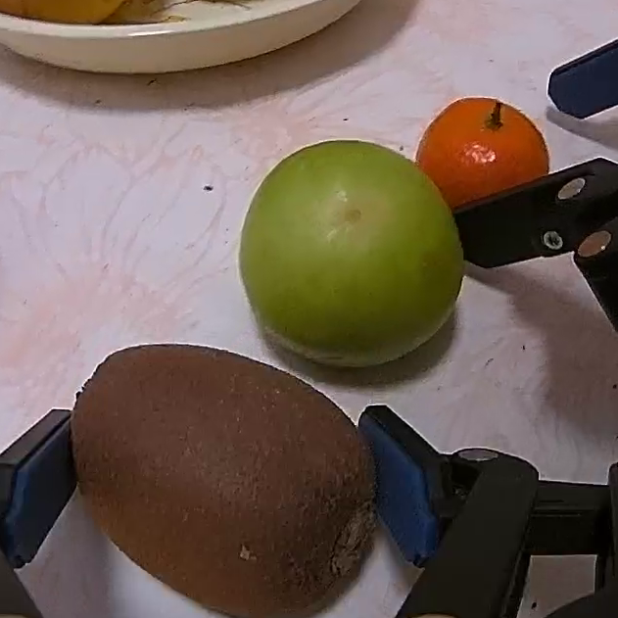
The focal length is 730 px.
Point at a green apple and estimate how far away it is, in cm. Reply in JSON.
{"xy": [350, 248], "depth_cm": 15.2}
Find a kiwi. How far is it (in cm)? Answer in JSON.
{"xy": [230, 478], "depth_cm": 12.4}
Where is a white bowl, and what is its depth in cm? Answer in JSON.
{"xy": [295, 5], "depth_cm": 21.8}
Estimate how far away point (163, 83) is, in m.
0.249
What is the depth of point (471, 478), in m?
0.105
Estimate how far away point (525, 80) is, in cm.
24.5
